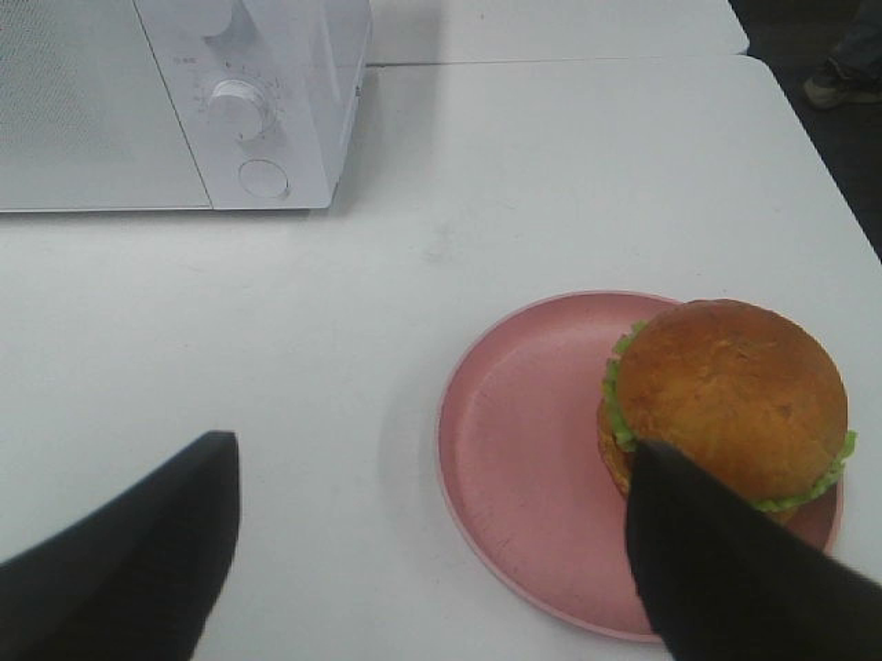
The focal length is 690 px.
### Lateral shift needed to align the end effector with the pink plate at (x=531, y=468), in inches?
2.1 inches right

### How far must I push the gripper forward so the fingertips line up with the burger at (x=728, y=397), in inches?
approximately 6.1 inches

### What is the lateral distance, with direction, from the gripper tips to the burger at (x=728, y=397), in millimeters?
124 millimeters right

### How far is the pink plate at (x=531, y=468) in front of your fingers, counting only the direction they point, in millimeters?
approximately 223 millimeters

